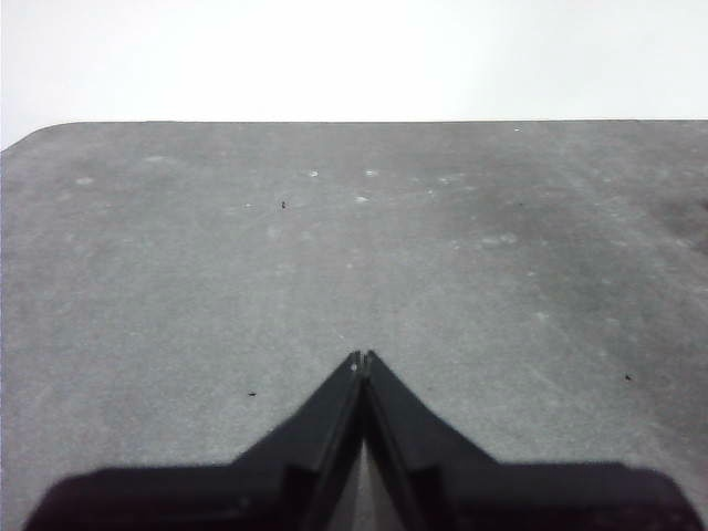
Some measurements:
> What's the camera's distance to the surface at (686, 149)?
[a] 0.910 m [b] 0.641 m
b
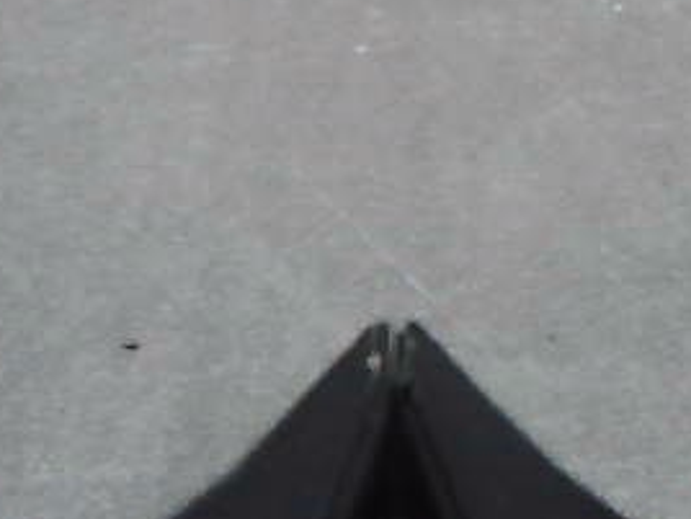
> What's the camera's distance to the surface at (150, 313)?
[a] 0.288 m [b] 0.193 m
a
